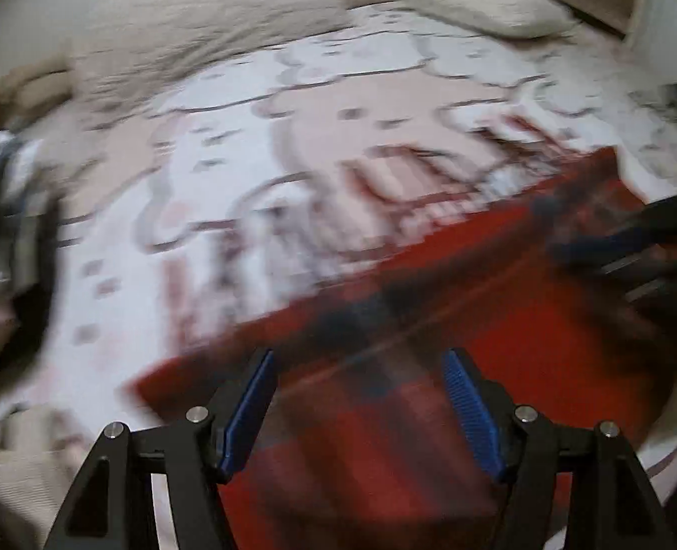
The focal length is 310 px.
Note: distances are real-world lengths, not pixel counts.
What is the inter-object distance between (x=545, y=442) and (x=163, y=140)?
0.535 meters

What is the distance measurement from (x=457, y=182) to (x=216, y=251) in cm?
24.1

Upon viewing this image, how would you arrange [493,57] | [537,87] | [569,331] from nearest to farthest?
1. [569,331]
2. [537,87]
3. [493,57]

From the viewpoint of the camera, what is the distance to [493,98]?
0.348m

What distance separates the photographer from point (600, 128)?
0.304m

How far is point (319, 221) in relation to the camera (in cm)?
27.2

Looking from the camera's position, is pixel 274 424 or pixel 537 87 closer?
pixel 274 424

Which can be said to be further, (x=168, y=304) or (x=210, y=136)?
(x=210, y=136)

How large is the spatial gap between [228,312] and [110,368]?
5.61 inches

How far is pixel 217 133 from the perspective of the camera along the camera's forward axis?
1.220 feet

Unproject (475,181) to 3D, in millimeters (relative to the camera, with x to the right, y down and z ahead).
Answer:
(135, -94, 274)

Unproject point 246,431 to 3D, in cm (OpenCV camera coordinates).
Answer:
(-2.8, 4.6, 7.9)

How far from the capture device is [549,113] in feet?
1.063

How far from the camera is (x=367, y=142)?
1.041ft

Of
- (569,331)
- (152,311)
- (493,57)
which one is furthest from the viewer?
(493,57)

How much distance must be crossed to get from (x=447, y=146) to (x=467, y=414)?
29.7cm

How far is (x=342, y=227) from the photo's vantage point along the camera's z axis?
26.5 centimetres

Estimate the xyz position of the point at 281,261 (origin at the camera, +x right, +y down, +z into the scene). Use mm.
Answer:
(-48, -11, 257)

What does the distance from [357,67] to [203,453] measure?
0.530m

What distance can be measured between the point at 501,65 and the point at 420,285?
49.9 centimetres

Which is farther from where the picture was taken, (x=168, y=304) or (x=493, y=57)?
(x=493, y=57)

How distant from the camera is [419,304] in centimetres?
19.2

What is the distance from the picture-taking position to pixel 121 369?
22.3cm
